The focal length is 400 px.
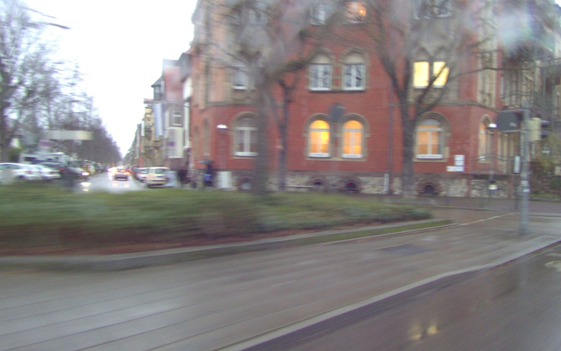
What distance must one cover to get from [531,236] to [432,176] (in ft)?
44.9

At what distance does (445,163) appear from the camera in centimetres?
2309

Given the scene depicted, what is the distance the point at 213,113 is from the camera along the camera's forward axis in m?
24.5

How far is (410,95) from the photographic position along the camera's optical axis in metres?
23.6

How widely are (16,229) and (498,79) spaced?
88.2 ft

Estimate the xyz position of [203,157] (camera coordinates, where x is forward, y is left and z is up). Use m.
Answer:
(27.13, 5.27, 1.22)

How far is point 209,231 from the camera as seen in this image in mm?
6489

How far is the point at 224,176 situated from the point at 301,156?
5.53 m

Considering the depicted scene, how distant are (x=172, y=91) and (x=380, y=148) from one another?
3338 cm

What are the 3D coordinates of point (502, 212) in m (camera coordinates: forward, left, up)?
(15.51, -8.46, -1.36)

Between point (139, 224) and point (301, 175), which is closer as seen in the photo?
point (139, 224)

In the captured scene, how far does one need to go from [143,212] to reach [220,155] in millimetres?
18912

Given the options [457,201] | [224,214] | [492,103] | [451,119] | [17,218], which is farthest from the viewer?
[492,103]

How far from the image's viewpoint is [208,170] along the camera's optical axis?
2355 cm

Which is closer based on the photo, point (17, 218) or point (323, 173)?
point (17, 218)

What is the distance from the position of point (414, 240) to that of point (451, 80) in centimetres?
1686

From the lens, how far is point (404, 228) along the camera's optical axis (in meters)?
9.97

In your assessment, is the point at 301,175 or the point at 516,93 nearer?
the point at 301,175

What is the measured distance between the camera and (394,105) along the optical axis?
78.0 feet

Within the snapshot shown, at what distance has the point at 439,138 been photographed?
2400 cm

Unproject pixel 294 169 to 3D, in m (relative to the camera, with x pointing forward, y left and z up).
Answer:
(24.74, -0.85, 0.38)

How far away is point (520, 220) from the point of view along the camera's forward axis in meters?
13.3

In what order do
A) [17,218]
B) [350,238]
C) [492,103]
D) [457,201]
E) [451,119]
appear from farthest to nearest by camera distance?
1. [492,103]
2. [451,119]
3. [457,201]
4. [350,238]
5. [17,218]
